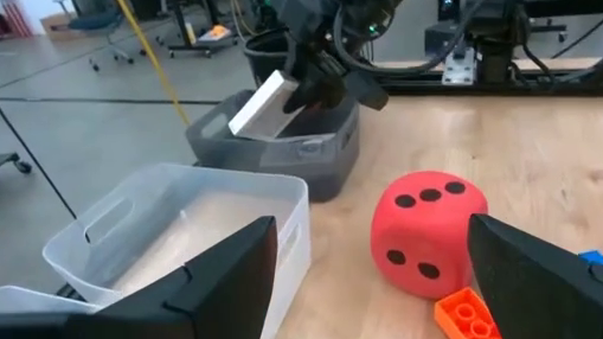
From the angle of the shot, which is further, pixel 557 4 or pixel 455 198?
pixel 557 4

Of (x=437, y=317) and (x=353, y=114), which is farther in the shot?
(x=353, y=114)

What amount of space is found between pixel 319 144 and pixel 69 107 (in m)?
3.72

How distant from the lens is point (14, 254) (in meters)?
1.88

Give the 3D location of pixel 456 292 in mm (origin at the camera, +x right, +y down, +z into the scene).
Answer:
(121, 95, 290)

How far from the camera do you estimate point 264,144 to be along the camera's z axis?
17.52 inches

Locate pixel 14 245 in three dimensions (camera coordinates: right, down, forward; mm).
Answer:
(-1349, 360, 1934)

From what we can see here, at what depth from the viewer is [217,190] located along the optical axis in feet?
1.35

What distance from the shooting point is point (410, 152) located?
19.75 inches

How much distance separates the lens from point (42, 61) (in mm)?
4852

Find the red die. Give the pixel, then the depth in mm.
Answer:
(427, 234), 278 mm

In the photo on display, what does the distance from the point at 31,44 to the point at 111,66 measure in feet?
6.74

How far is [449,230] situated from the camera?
0.27 m

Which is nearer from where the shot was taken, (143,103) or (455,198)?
(455,198)

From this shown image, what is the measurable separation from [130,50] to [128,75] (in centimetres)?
93.4

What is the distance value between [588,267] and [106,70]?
4857 mm

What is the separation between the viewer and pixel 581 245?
325 mm

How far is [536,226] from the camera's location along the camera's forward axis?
35.4cm
